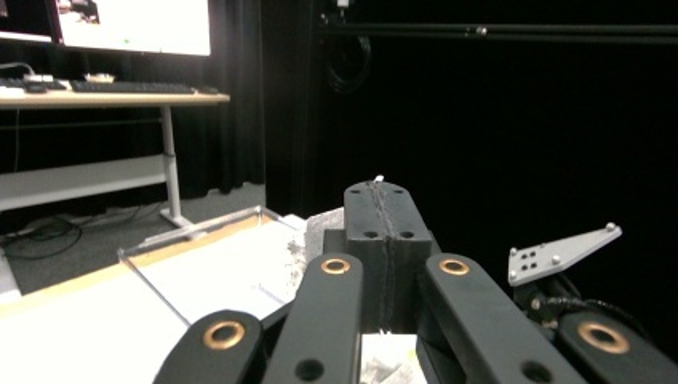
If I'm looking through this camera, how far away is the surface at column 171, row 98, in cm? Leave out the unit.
137.5
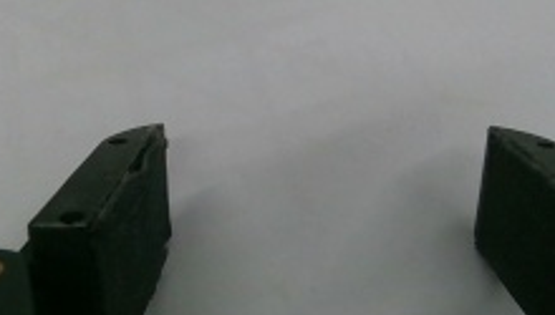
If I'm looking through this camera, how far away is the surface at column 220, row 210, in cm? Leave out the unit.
12.4
